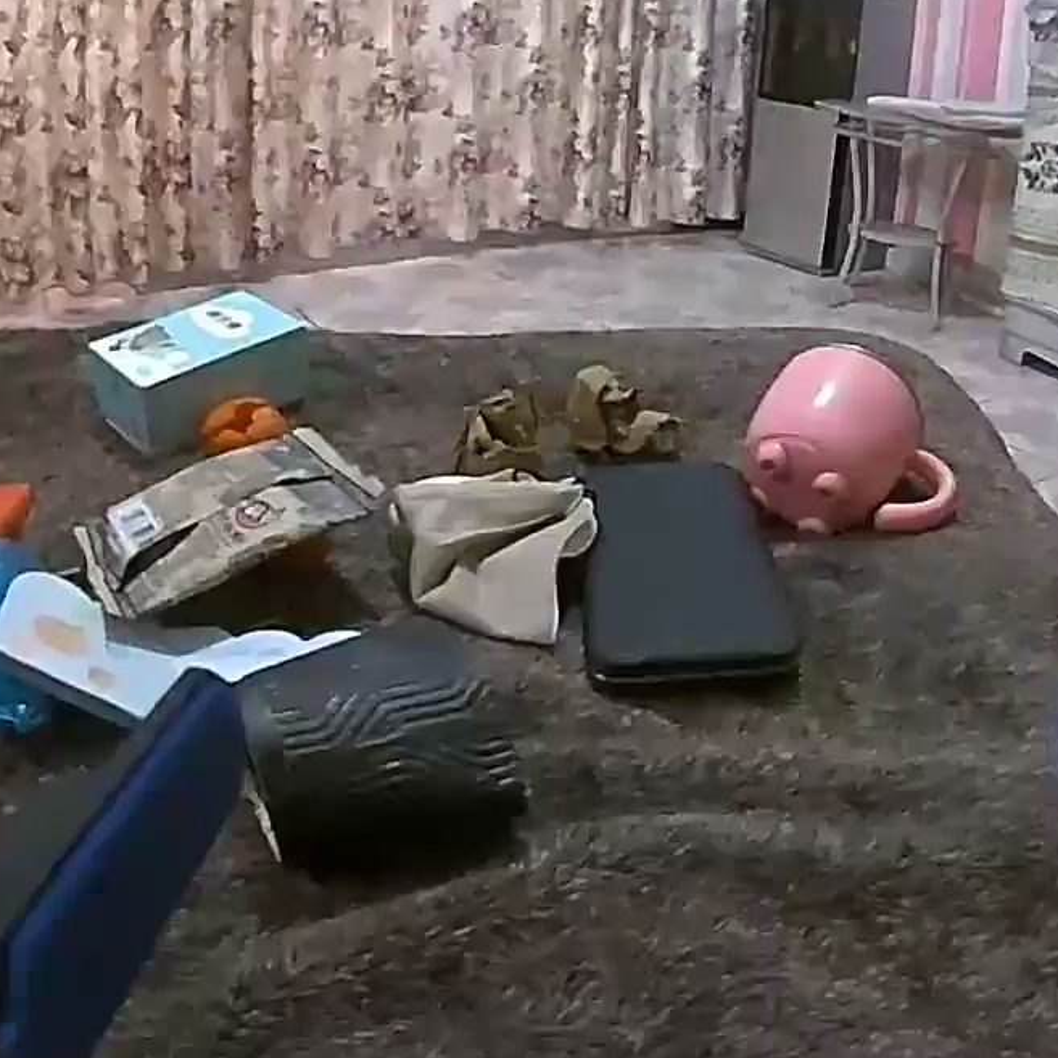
Q1. Trimming the picture from its right side, which would disappear sooner: the pink pig toy or the black ribbed roll?
A1. The pink pig toy.

Q2. Starting your eye at the pink pig toy in the image and moving it to the black ribbed roll, does your gaze move left or right?
A2. Left.

Q3. Someone ordered these by distance from the lens, farthest first: the black ribbed roll, then the pink pig toy. Is that wrong or correct?
A3. Wrong.

Q4. In which direction, left or right, would the small blue box near (x=194, y=345) travel across the frame if it were taken away from the middle?
A4. Left.

Q5. Suppose the small blue box near (x=194, y=345) gets nudged to the left in the picture; would it end up more centred?
A5. No.

